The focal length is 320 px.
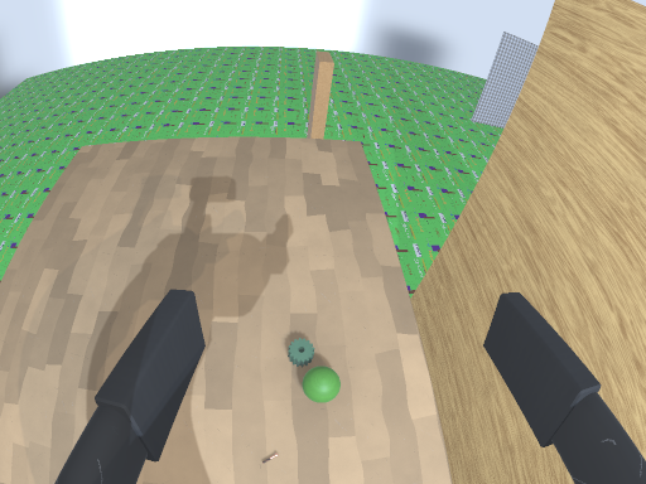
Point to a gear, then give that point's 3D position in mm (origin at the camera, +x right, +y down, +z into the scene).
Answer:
[298, 357], at (-26, 124, 328)

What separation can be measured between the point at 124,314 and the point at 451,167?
2.339 metres

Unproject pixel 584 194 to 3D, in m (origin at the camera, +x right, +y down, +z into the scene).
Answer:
(0.477, -0.086, 0.443)

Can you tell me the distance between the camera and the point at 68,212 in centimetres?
44.0

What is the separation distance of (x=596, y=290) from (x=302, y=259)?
514mm

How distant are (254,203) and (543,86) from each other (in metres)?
0.638

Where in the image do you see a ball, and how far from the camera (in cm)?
(321, 385), 29.1 cm

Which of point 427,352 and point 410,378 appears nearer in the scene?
point 410,378

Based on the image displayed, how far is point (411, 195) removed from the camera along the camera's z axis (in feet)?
6.320

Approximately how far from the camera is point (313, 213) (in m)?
0.501

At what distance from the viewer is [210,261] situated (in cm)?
41.7

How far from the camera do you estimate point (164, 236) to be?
435mm

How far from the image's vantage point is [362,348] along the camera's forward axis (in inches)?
14.26

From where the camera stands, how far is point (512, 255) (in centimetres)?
65.8

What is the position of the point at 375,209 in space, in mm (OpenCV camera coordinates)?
(87, -53, 524)

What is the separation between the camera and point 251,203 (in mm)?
500

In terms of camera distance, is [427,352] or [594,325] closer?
[594,325]

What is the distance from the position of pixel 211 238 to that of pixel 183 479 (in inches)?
12.57

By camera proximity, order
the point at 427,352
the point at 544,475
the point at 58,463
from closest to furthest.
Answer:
the point at 58,463 < the point at 544,475 < the point at 427,352
